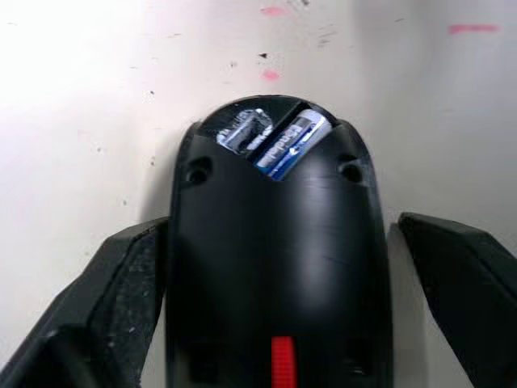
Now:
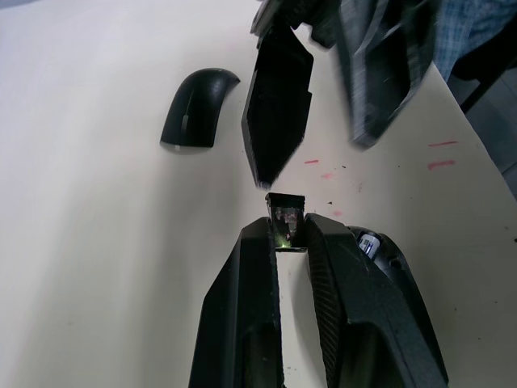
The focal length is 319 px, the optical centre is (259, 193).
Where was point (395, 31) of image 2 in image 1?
moved
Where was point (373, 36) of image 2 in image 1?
moved
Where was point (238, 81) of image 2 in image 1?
out of view
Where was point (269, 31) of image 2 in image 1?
out of view
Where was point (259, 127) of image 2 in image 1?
out of view
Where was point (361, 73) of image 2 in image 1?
moved
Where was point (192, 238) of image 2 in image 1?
out of view
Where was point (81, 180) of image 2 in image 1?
out of view
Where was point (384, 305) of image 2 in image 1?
on the gripper
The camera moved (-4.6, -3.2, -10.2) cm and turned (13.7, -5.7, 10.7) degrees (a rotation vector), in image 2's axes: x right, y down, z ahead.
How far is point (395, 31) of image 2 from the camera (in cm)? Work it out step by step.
In image 1: it moved, so can't triangulate
Depth ≈ 7.5 cm
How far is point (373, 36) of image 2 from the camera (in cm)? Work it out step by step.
In image 1: it moved, so can't triangulate
Depth ≈ 7.6 cm
